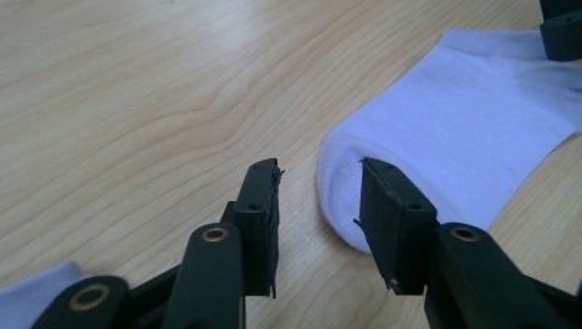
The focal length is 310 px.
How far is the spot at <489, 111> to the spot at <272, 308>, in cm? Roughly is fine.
About 15 cm apart.
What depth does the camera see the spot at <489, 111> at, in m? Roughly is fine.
The depth is 0.17 m.
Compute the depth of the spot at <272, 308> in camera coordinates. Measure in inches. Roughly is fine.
The depth is 5 in.
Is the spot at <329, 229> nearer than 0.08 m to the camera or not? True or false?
false
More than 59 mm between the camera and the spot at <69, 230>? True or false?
true
